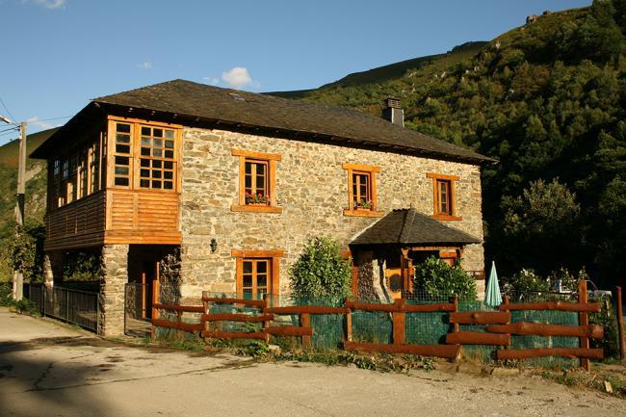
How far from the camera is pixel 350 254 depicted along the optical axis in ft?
54.9

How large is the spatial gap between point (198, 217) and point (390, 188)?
721 cm

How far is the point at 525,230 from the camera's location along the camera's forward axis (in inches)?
1180

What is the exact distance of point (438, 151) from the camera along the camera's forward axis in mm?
18938

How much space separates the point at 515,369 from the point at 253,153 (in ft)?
31.1

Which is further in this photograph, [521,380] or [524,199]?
[524,199]

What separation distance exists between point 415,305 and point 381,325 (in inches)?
31.9

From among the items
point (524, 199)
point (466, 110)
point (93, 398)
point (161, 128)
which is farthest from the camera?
point (466, 110)

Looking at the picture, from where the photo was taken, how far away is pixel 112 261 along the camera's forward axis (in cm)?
1284

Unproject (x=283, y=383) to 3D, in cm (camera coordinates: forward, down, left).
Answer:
(777, 265, 44)

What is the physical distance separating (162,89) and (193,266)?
5.76m

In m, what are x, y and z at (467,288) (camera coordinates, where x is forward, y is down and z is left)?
(15.04, 2.34, -4.53)

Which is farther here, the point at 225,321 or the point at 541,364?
the point at 225,321

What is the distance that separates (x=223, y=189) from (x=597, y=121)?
3003 cm

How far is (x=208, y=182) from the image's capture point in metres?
14.2

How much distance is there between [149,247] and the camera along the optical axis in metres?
15.4

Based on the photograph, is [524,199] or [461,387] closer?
[461,387]

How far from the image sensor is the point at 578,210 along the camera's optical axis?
93.9 ft

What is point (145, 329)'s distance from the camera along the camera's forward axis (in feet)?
45.5

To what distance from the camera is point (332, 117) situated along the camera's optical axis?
64.2ft

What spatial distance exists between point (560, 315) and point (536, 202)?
78.2ft

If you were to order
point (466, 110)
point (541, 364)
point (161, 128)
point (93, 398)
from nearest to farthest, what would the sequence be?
point (93, 398) → point (541, 364) → point (161, 128) → point (466, 110)

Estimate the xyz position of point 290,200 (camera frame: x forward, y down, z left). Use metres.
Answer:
(15.78, -0.24, 0.70)
